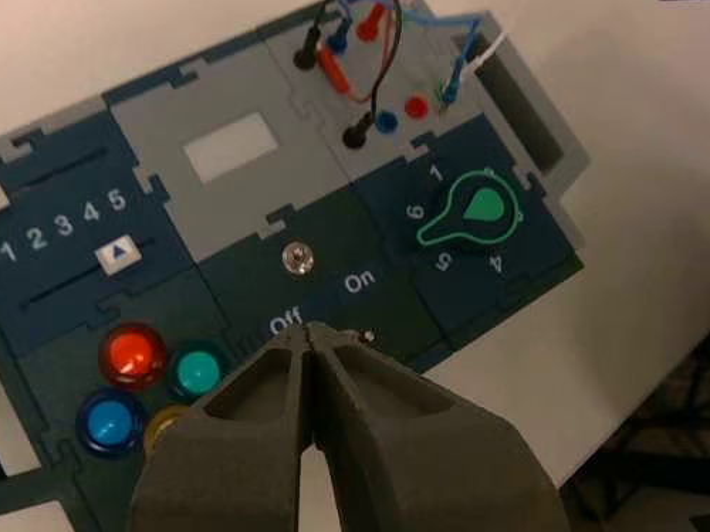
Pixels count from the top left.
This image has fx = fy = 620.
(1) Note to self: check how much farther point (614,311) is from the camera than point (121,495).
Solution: 18.8 cm.
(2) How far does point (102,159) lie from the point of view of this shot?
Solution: 31.5 cm.
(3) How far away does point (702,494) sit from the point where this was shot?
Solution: 56.4 cm.
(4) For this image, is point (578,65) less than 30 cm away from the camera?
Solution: No.
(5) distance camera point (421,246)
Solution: 35.7 cm.
